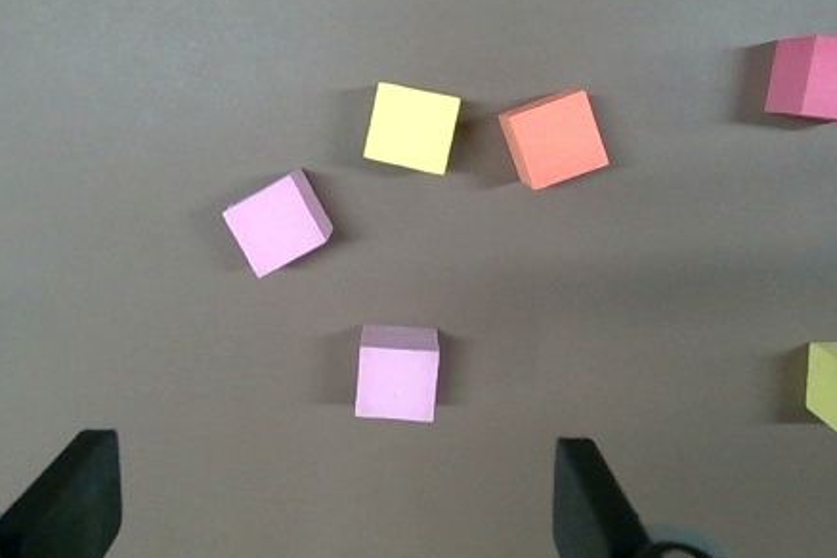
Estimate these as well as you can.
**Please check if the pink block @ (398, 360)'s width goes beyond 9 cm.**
no

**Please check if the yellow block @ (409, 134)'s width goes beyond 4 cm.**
yes

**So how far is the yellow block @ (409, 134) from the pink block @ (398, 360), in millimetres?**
The distance is about 178 mm.

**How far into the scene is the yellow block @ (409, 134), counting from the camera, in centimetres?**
About 56.4 cm from the camera.

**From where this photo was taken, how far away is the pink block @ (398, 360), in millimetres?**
The depth is 587 mm.

